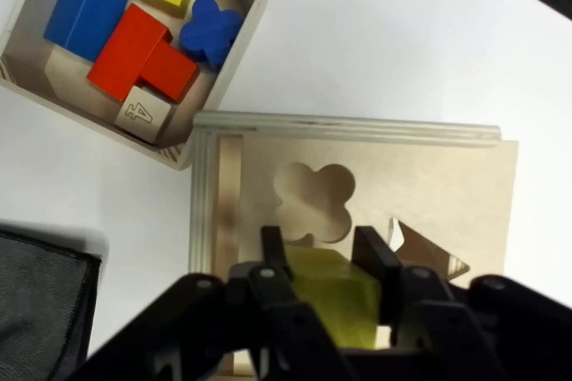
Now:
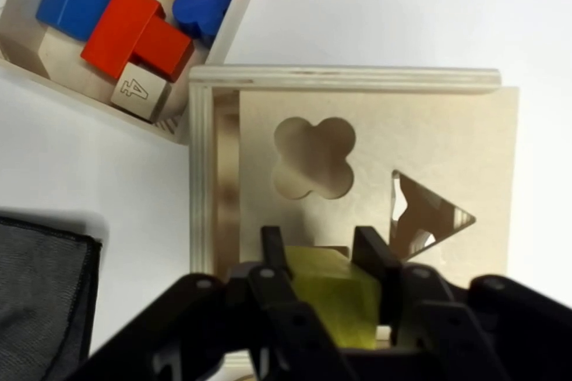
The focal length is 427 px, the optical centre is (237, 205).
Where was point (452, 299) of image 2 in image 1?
on the gripper
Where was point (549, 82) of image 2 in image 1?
[552, 118]
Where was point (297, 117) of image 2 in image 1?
[299, 163]
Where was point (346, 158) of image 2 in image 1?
[345, 204]
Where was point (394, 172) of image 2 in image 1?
[392, 220]
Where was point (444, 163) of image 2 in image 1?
[441, 213]
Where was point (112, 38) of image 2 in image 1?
[118, 61]
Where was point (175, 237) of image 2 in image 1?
[173, 256]
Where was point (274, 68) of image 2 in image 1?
[277, 117]
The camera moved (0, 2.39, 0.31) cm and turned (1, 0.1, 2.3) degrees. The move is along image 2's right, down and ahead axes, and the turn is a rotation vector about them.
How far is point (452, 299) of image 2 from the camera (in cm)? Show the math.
Same point in image 1: it moves with the camera, so can't triangulate
Depth by eye ≈ 11.1 cm
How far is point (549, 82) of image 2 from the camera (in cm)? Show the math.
Same point in image 1: (552, 118)
Lens distortion: small
Without the rotation = (552, 118) rotated by (-1, -0.1, -2.3) degrees = (546, 113)
Parallax in y = 113 − 82 = 31 px
Pixels from centre = 113 − 205 = -92 px
Depth = (focal length × move down − pixels from centre × move ahead) ÷ parallax = (427 × 2.39 − (-92) × 0.31) ÷ 31 = (1020.53 − (-28.52)) ÷ 31 = 1049.05 ÷ 31 = 33.8 cm
